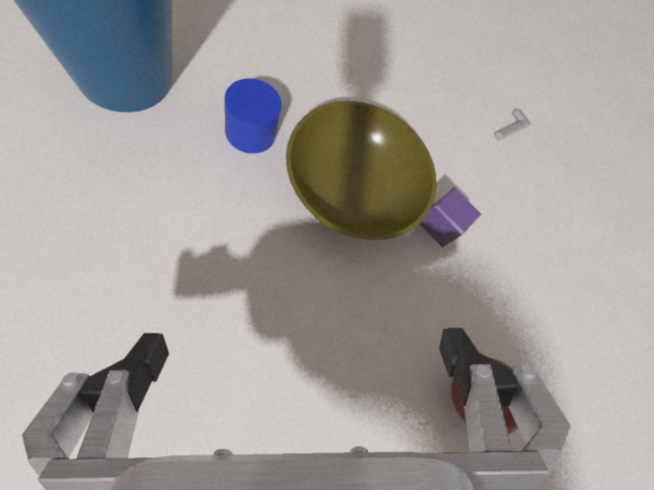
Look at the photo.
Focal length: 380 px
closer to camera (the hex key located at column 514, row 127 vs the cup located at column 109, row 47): the cup
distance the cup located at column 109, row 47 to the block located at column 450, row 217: 214 millimetres
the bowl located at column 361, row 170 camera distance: 269 millimetres
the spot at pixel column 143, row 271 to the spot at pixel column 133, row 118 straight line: 103 millimetres
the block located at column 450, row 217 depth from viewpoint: 244 millimetres
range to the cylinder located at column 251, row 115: 229 millimetres
